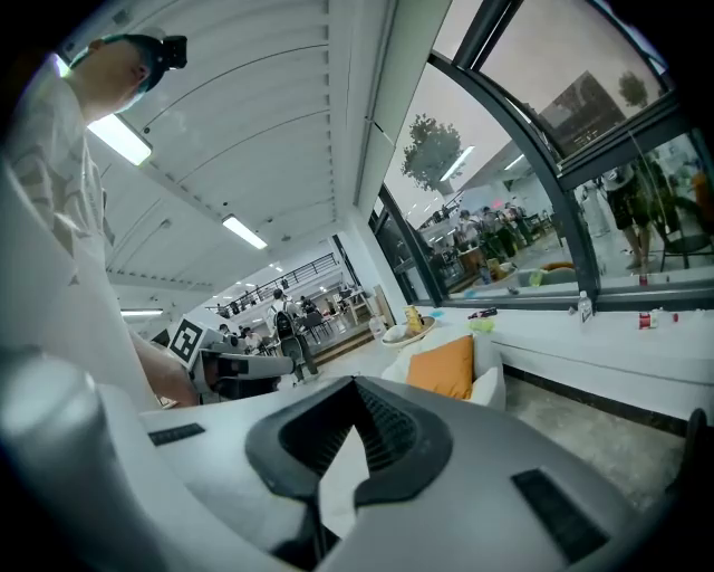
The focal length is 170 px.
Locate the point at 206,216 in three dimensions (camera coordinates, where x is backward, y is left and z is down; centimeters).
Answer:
(-160.8, 190.5, -95.6)

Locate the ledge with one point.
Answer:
[602,346]

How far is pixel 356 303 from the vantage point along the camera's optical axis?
4.228m

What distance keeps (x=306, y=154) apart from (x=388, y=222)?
1467 millimetres

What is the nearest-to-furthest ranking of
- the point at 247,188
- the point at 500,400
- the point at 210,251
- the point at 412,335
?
the point at 500,400 → the point at 412,335 → the point at 247,188 → the point at 210,251

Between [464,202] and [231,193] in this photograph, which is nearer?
[464,202]

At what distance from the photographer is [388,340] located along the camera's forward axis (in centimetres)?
157.3

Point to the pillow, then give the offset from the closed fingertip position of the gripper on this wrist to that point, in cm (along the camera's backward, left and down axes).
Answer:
(444,366), offset (-74.0, -49.7, 37.1)

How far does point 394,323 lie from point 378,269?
1161 millimetres

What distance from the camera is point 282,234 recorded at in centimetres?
321.3

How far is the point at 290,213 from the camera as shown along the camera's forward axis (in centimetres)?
274.2

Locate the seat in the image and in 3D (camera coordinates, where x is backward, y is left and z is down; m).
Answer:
(485, 385), at (-0.607, -0.590, 0.433)

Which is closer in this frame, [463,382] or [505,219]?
[463,382]

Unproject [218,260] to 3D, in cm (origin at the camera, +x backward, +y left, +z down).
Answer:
(-270.4, 270.4, -60.0)

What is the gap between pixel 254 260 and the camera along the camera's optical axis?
3.513 metres

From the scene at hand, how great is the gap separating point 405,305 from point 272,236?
2888mm

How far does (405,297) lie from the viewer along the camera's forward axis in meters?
2.938

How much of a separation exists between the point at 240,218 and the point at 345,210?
1.836 metres

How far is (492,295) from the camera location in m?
1.298

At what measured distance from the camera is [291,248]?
3.744 metres
